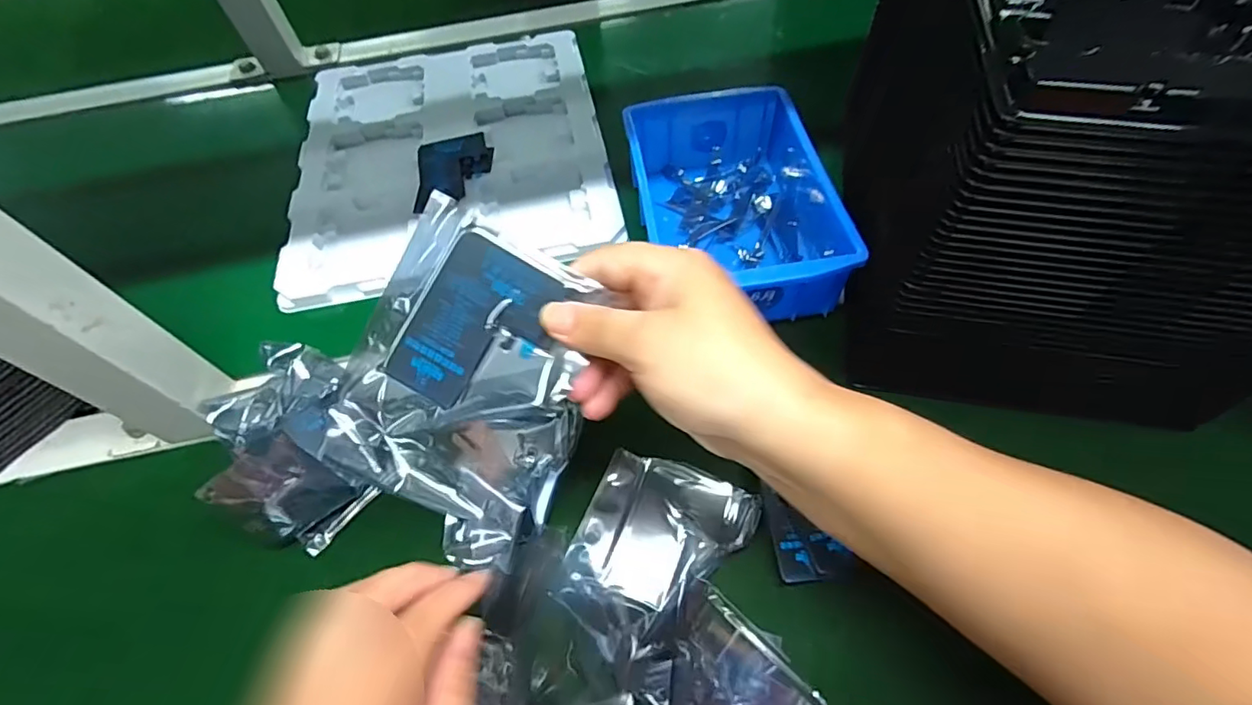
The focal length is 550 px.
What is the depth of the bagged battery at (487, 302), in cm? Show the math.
Endpoints: (482, 217), (382, 423)
Actual span ≈ 10.1 cm
Span in the image = √((482 - 382)² + (423 - 217)²) = 229 px
Depth = focal length × actual span / span in the image = 550 × 10.1 / 229 = 24.3 cm
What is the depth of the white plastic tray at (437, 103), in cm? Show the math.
Endpoints: (274, 275), (621, 208)
Actual span ≈ 32.8 cm
Span in the image = √((621 - 274)² + (275 - 208)²) = 353 px
Depth = focal length × actual span / span in the image = 550 × 32.8 / 353 = 51.1 cm
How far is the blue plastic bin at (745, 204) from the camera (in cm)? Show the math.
Endpoints: (641, 219), (852, 219)
Actual span ≈ 15.8 cm
Span in the image = 852 - 641 = 211 px
Depth = focal length × actual span / span in the image = 550 × 15.8 / 211 = 41.2 cm
